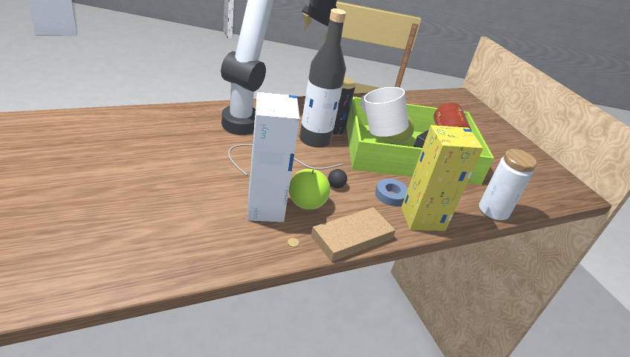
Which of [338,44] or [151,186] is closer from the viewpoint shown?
[151,186]

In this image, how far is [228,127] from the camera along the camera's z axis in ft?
3.410

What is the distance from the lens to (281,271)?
752 millimetres

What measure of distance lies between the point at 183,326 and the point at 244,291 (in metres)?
1.044

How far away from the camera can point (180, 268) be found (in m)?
0.725

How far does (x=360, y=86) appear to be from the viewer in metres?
2.372

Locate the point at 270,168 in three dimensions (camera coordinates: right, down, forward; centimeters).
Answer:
(-7.5, -1.7, 76.4)

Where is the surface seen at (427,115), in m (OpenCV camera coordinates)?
(0.283, -0.158, 1.150)

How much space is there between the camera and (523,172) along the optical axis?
869mm

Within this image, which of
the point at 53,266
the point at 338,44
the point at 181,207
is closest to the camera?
the point at 53,266

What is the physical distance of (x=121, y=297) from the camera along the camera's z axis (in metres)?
0.669

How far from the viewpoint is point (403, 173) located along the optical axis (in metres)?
1.016

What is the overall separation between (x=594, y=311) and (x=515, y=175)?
1.544 meters

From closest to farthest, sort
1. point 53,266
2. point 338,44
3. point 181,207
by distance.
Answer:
point 53,266 < point 181,207 < point 338,44

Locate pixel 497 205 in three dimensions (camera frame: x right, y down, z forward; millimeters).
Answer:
(367, 55, 920)

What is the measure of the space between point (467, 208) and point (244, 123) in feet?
1.708

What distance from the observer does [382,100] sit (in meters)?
1.053

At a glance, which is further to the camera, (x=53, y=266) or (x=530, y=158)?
(x=530, y=158)

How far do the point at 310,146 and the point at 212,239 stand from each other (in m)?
0.363

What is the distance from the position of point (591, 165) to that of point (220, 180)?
2.847 ft

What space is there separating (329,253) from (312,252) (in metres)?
0.032

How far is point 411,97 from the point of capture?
52.62 inches
